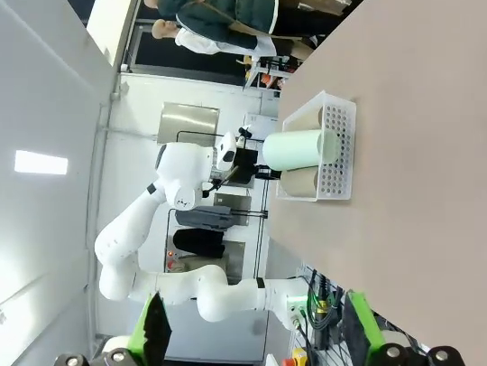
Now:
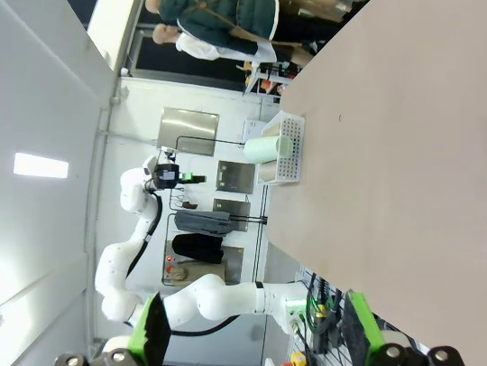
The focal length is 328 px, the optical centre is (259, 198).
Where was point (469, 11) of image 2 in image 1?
[471, 5]
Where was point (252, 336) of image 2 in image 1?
[254, 330]
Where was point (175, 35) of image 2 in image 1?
[174, 30]
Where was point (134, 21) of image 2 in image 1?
[133, 16]
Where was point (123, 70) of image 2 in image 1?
[122, 65]
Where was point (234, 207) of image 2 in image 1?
[234, 201]
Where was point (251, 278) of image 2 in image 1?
[252, 274]
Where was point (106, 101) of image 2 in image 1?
[106, 97]
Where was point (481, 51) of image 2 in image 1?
[483, 46]
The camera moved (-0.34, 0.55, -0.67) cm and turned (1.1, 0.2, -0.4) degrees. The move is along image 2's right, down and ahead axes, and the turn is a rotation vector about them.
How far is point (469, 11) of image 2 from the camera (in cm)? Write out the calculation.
In image 1: (471, 5)
Lens distortion: too large to triangulate
Depth by eye ≈ 30.4 cm
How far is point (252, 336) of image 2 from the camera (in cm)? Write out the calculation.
In image 1: (254, 330)
Lens distortion: too large to triangulate
Depth by eye ≈ 424.1 cm
